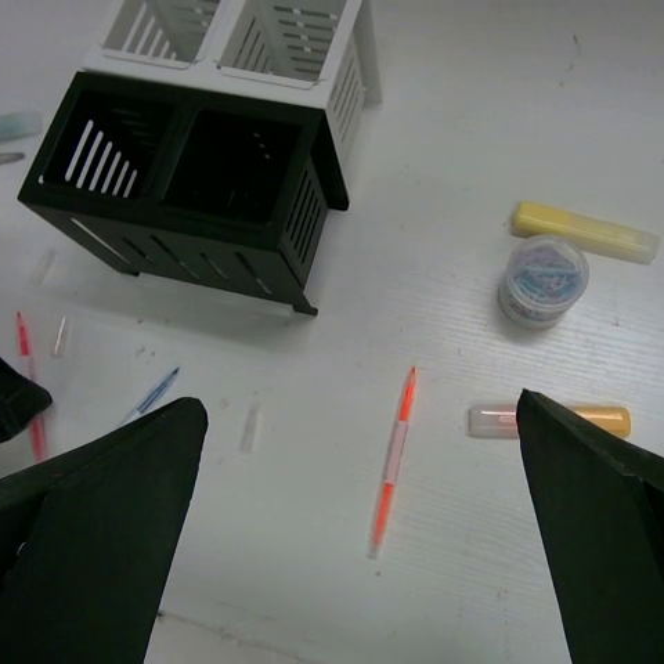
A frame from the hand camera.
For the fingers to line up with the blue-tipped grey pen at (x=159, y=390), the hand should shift 18 centimeters to the left.
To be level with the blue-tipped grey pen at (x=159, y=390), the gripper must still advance 18 centimeters.
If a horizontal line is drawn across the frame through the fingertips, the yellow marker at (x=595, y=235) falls above it.
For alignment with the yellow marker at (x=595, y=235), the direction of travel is right.
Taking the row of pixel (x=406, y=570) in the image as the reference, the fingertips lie above it.
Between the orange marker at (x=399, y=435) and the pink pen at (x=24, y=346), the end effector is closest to the orange marker.
